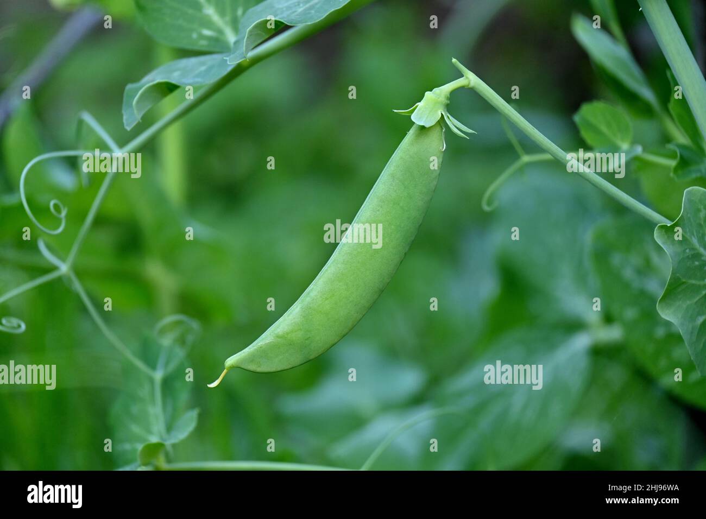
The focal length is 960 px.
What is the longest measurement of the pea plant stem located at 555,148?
2.1 inches.
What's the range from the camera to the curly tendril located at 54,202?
The camera is 10.0 inches from the curly tendril located at 54,202.
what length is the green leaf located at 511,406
It comes to about 2.4 inches.
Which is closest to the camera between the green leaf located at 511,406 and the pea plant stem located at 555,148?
It looks like the pea plant stem is nearer.
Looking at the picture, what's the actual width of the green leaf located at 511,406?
1.3 inches wide.
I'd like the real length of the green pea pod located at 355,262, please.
Probably 2.7 inches.
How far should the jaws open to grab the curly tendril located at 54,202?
It measures about 0.5 inches.
